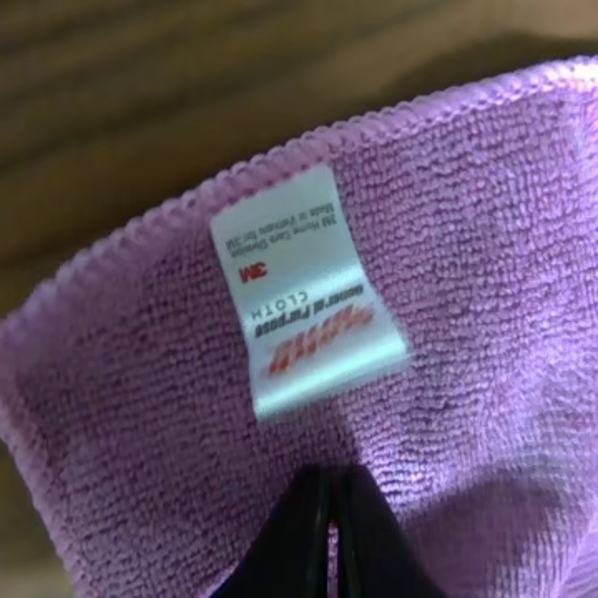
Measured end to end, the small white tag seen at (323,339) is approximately 1.4 in.
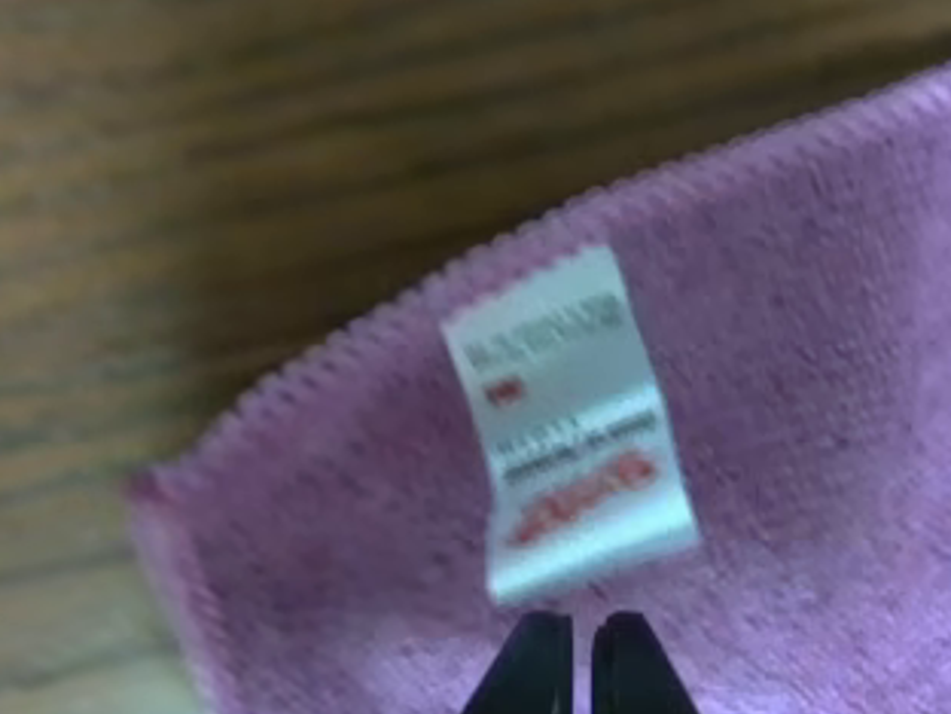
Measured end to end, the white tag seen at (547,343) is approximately 1.3 in.
